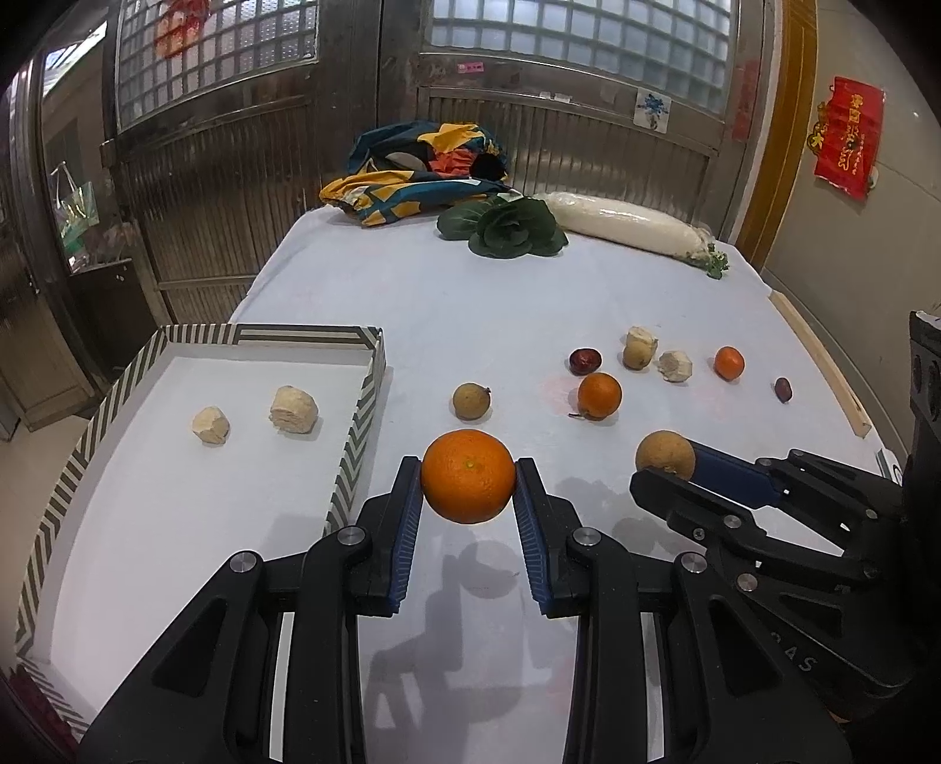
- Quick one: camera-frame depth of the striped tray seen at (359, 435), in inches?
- It's 7.9 inches away.
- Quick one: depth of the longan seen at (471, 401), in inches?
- It's 9.2 inches away.
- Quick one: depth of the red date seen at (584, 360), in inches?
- It's 10.9 inches away.
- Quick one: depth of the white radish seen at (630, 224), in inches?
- It's 18.8 inches away.
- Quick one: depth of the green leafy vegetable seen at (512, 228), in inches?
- It's 17.5 inches away.
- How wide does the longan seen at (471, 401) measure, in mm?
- I'd put it at 25 millimetres.
